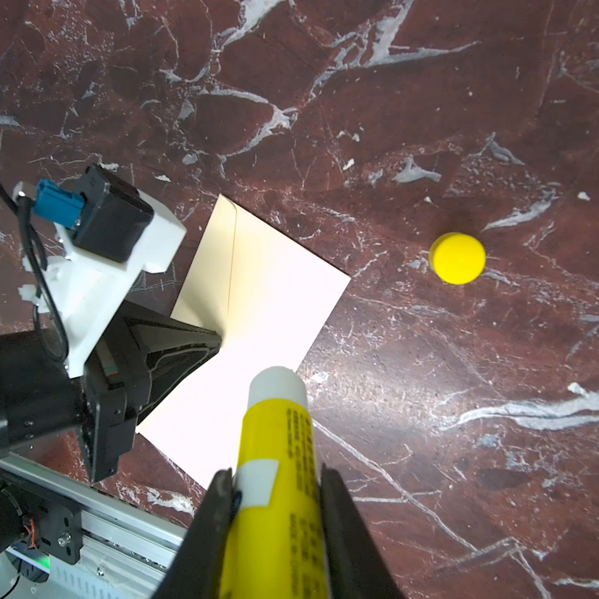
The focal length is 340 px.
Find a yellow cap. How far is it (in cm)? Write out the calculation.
Location: (456, 258)
Opposite edges: (438, 238), (477, 277)
Size in the image = √((477 - 438)² + (277 - 238)²) = 55 px
Actual size ≈ 2.7 cm
Depth = focal length × actual size / size in the image = 340 × 2.7 / 55 = 16.7 cm
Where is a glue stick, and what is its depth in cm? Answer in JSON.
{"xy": [276, 446], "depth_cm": 9.5}
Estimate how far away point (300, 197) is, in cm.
21.8
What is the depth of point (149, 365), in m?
0.209
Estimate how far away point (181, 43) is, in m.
0.221
